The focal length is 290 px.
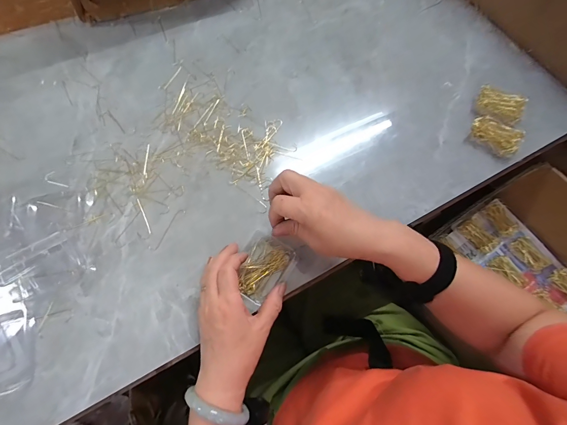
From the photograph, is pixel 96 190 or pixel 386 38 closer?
pixel 96 190

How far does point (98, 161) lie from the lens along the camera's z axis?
16.43 inches

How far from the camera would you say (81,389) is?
1.026 ft

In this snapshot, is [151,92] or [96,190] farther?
[151,92]

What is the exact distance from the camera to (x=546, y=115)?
0.51m

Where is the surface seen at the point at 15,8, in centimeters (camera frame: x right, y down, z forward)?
(-50.8, -38.8, 55.7)

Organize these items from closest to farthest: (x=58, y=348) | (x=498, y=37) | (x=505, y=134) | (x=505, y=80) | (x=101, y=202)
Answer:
(x=58, y=348), (x=101, y=202), (x=505, y=134), (x=505, y=80), (x=498, y=37)

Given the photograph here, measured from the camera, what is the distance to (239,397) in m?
0.29

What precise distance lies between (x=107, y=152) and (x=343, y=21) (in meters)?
0.48

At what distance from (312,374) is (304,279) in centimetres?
16.3

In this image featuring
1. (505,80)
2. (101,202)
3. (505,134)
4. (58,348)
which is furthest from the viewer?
(505,80)

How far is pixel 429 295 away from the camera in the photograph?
321mm

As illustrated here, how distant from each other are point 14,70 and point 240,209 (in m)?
0.44

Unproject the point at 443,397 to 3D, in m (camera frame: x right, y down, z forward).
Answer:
(0.131, 0.151, 0.240)

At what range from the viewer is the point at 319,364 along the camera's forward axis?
1.433 feet

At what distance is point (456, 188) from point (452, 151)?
0.07 meters

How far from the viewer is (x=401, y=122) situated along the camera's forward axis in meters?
0.47

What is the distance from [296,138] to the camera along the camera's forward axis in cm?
44.7

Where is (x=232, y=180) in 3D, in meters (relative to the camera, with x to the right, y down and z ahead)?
(-0.073, -0.045, 0.415)

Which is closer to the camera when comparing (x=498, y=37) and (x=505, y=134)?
(x=505, y=134)

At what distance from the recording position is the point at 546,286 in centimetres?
58.5

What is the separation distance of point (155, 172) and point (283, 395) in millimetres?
374

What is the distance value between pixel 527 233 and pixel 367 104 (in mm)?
460
